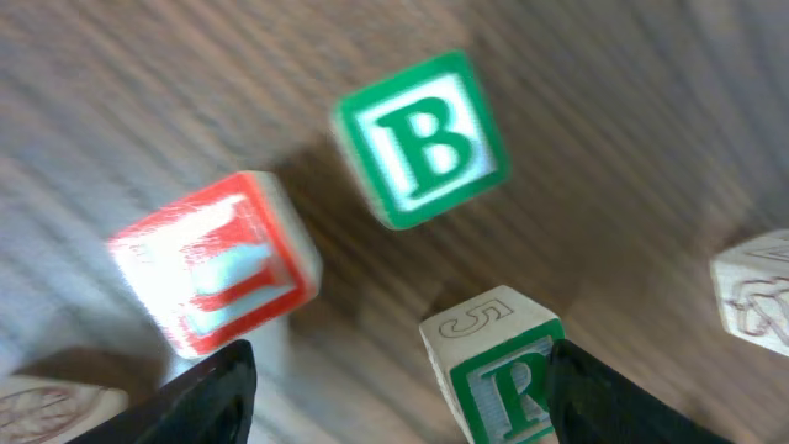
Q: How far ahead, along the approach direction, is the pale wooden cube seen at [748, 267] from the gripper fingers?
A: That'd be 0.033 meters.
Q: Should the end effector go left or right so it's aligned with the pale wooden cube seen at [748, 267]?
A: Right, as far as I can tell.
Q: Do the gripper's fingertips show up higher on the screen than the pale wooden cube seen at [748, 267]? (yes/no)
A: No.
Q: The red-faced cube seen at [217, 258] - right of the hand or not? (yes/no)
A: No
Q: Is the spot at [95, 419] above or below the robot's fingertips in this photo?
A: In the photo, the spot at [95, 419] is below the robot's fingertips.
